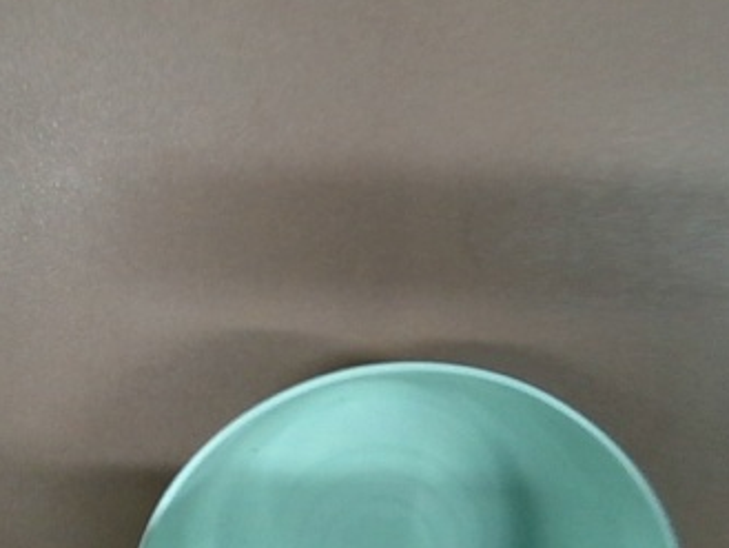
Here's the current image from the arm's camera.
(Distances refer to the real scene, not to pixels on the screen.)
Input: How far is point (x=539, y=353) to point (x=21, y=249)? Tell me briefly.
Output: Just about 133 mm.
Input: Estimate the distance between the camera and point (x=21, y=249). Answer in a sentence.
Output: I'd say 204 mm.
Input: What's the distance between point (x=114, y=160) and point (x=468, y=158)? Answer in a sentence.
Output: I get 87 mm.
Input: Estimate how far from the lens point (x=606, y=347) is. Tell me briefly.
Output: Looks like 225 mm.
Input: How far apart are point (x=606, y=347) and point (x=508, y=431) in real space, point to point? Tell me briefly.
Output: Estimated: 33 mm.
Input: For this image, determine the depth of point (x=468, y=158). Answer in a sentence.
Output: The depth is 217 mm.
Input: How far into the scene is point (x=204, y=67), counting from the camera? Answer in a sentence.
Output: It's roughly 207 mm from the lens.
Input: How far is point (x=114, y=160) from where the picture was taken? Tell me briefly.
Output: Around 206 mm.
